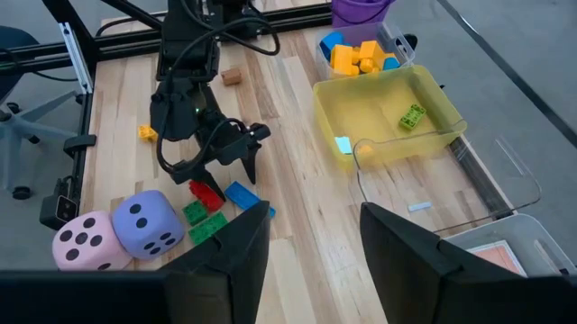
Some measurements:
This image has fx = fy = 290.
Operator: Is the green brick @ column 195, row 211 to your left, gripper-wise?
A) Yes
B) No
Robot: A) Yes
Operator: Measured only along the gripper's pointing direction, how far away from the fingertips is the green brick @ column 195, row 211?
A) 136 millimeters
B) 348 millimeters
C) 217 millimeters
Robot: B) 348 millimeters
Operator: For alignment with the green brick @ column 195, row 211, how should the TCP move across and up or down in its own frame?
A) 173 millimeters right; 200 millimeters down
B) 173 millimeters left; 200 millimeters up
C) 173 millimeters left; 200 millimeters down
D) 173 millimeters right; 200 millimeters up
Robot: C) 173 millimeters left; 200 millimeters down
